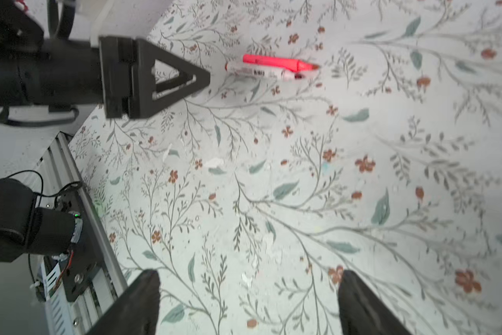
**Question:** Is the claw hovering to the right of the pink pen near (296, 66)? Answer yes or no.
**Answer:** No.

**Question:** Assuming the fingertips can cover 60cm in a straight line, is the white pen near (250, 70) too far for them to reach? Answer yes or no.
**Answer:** No.

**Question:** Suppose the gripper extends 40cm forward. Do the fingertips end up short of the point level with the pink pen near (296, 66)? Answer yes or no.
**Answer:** No.

